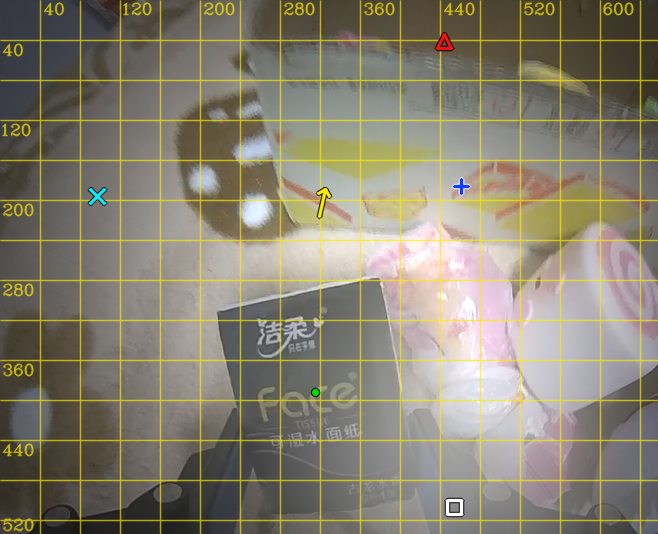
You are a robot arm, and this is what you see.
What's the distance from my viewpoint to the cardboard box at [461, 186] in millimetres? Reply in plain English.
Around 146 mm.

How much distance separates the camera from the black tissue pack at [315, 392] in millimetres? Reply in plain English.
Maybe 95 mm.

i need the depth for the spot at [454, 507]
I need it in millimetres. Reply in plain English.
68 mm or so.

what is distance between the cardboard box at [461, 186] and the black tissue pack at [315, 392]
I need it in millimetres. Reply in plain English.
Estimated: 100 mm.

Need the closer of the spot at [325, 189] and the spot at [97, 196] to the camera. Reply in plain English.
The spot at [325, 189] is closer to the camera.

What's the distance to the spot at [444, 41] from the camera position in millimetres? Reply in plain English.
I'd estimate 219 mm.

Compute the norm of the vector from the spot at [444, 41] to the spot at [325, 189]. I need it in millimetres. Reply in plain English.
Around 153 mm.

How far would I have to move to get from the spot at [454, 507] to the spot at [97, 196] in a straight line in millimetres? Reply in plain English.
approx 239 mm

